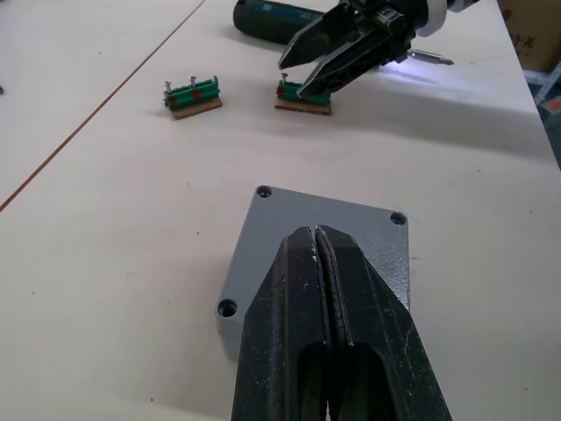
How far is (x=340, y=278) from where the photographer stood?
0.07 metres

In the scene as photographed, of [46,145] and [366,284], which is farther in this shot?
[46,145]

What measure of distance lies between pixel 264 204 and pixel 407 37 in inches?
7.07

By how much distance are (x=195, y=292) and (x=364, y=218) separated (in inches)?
3.92

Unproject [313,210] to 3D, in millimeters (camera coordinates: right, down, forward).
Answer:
(16, 1, 164)

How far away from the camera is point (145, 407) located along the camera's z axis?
154 millimetres

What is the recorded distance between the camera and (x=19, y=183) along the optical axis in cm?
23.1

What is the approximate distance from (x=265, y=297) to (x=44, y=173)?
238 mm

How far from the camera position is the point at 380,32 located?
24.8 centimetres

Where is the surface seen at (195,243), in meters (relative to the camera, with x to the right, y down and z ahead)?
(-0.051, 0.021, 0.211)

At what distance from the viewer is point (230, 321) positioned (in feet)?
0.42

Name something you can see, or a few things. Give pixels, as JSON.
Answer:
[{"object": "lid", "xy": [329, 224]}]

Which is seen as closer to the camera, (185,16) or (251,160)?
(251,160)

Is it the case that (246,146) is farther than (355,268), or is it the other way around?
(246,146)

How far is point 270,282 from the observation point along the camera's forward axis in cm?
7.2

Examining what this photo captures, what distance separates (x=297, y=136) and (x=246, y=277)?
0.544ft

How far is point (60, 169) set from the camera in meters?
0.24

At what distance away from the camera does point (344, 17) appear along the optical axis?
0.28 metres
